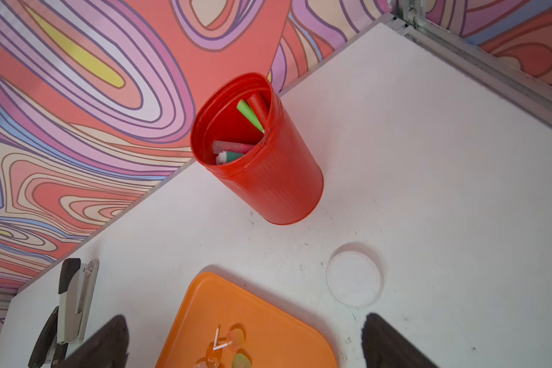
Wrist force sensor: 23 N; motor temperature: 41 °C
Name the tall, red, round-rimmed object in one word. Cup
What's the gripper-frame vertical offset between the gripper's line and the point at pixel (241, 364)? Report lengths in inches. down by 8.3
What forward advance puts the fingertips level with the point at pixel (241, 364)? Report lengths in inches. 4.2
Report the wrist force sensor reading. 23 N
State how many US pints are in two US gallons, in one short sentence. There are 16 US pints in two US gallons.
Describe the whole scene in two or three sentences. A red cup holding several colorful stick-like items stands on a white surface, with a flat white disc and an orange tray of small items nearby. A black and silver stapler-like object lies at the left. Behind the surface is a panel with a swirling pattern in orange, pink and purple.
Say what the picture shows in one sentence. The picture shows a white work surface with a red container, an orange tray and a few other small objects in front of a brightly patterned panel.
